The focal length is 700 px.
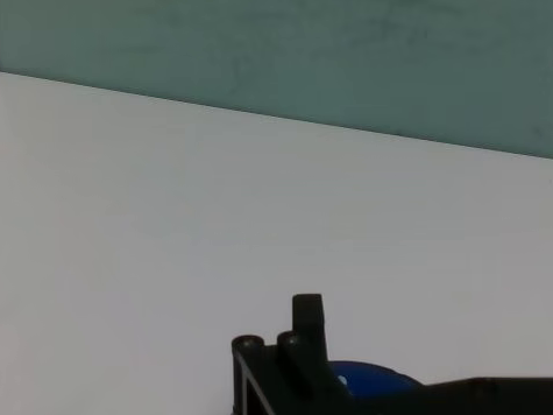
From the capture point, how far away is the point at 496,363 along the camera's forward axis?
30.3 cm

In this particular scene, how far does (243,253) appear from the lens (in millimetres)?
394

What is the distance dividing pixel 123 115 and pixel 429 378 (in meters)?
0.392

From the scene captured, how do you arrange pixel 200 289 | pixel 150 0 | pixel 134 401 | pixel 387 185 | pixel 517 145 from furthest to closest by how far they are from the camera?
pixel 150 0 → pixel 517 145 → pixel 387 185 → pixel 200 289 → pixel 134 401

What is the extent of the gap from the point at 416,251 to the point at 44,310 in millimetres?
197

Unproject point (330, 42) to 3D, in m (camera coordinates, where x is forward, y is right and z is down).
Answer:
(0.526, 0.040, -0.123)

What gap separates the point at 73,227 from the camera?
0.431 metres

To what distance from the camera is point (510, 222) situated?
0.410 metres

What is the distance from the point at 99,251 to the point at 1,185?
0.129m

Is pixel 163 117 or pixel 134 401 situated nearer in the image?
pixel 134 401

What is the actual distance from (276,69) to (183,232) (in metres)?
0.197

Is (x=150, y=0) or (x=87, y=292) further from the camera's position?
(x=150, y=0)

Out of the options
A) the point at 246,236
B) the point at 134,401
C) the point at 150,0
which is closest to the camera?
the point at 134,401

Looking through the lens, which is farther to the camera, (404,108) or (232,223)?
(404,108)

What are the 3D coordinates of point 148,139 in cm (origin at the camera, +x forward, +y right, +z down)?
(55.3, -10.0, -5.3)

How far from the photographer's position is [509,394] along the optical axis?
0.122 metres

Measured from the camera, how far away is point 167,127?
1.886 ft

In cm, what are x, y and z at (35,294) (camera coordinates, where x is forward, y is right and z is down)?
(36.8, -12.4, 4.5)

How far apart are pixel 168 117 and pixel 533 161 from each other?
29.5 centimetres

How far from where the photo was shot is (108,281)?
375mm

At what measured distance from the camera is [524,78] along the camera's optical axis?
46.8 cm

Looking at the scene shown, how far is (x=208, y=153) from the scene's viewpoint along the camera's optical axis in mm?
524

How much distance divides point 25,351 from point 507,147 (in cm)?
34.2
